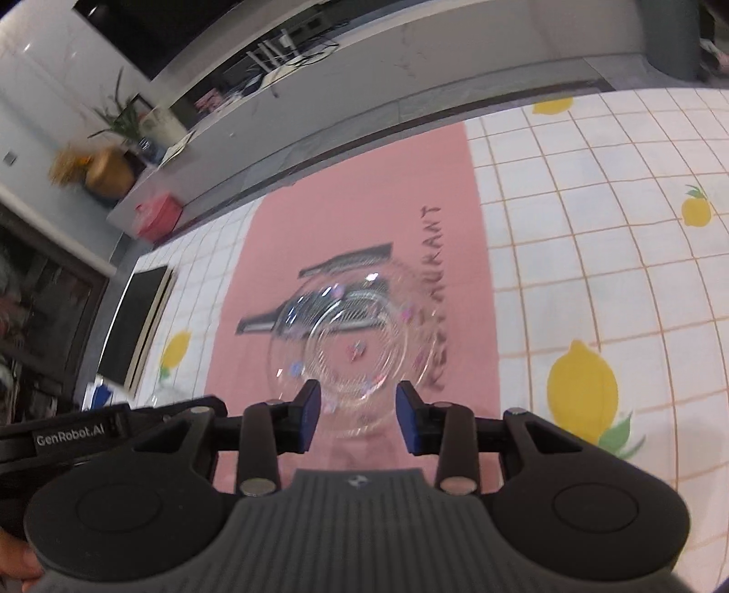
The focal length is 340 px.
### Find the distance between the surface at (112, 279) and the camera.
203.6 centimetres

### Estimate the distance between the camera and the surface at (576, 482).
5.1 centimetres

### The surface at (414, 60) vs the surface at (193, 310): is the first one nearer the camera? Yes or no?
no

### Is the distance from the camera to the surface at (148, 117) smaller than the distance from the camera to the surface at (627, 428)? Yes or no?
no

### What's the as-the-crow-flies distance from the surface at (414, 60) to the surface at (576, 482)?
136.2 centimetres

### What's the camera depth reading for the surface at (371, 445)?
22.7 centimetres

